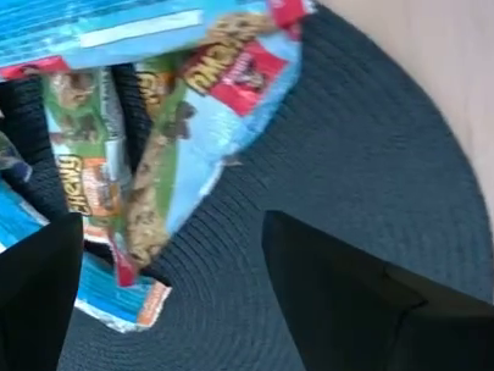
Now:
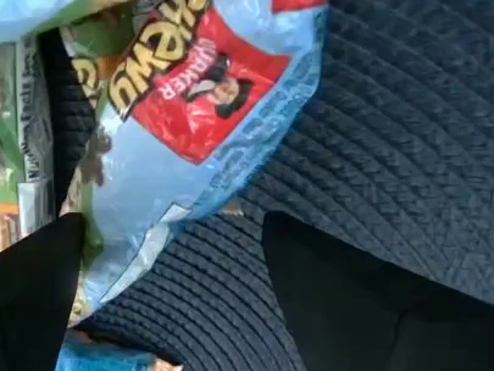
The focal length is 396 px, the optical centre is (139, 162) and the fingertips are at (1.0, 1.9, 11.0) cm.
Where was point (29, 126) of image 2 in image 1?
[108, 104]
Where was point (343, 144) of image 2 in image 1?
[287, 114]
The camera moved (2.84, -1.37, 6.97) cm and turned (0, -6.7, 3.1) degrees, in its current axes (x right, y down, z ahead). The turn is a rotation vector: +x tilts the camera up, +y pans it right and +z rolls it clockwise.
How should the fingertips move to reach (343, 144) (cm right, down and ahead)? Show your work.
In image 1: (287, 114)
Lens distortion: too large to triangulate
Depth by eye ~ 10.3 cm
Right of the camera = (x - centre x) * depth / focal length = (343 - 139) * 10.3 / 396 = 5.3 cm
Down from the camera = (y - centre y) * depth / focal length = (144 - 162) * 10.3 / 396 = -0.5 cm
Offset = (right, down, depth) - fingertips = (5.3, -0.5, 10.3) - (1.0, 1.9, 11.0) = (4.3, -2.4, -0.7) cm
Between the fingers? no
